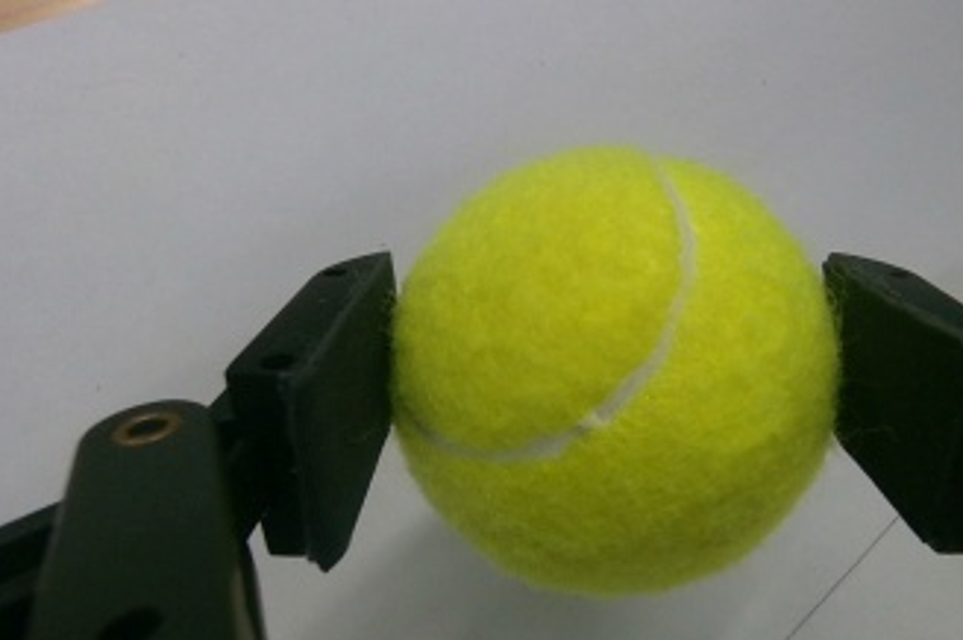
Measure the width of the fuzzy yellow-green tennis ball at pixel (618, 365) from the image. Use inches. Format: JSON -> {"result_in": 2.6}
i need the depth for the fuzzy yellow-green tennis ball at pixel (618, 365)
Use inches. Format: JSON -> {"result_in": 3.1}
